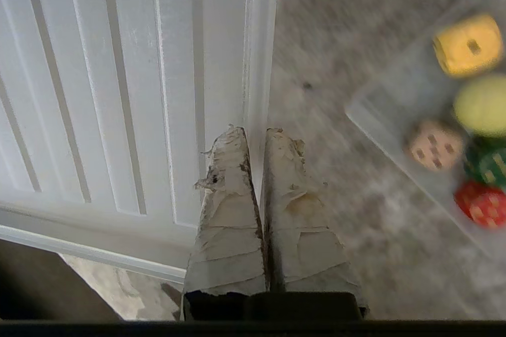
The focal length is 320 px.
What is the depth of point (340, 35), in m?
0.418
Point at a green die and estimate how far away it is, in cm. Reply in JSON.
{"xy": [497, 156], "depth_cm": 36.2}
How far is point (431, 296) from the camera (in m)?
0.510
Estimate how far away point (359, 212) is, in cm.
49.7
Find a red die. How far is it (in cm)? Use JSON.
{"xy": [486, 205], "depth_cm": 38.6}
